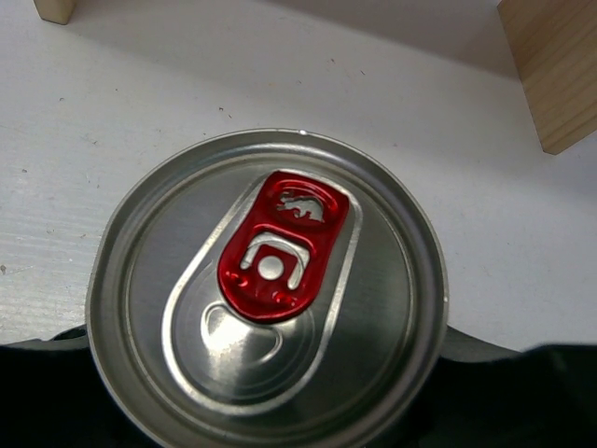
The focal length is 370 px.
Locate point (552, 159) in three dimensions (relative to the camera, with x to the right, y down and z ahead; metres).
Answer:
(0.218, -0.057, 0.309)

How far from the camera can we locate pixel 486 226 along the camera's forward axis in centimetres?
25.4

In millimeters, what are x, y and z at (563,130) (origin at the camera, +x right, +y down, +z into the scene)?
(219, -79, 296)

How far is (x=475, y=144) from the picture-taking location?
0.287m

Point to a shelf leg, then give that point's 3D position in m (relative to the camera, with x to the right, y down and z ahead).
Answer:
(560, 75), at (0.223, -0.128, 0.306)

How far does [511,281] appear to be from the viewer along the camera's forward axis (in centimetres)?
24.0

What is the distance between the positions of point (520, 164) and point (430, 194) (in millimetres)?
103

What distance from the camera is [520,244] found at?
257mm

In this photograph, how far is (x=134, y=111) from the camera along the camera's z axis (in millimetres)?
210

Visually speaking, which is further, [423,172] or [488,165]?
[488,165]

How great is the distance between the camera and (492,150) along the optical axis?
0.950 feet

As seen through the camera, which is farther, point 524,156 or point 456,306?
point 524,156

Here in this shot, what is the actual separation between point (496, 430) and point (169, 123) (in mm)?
220

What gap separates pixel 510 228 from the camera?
260 mm

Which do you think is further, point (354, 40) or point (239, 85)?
point (354, 40)

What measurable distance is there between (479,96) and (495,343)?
0.339m

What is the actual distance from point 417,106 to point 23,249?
10.63 inches

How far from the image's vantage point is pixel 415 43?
31.8 centimetres
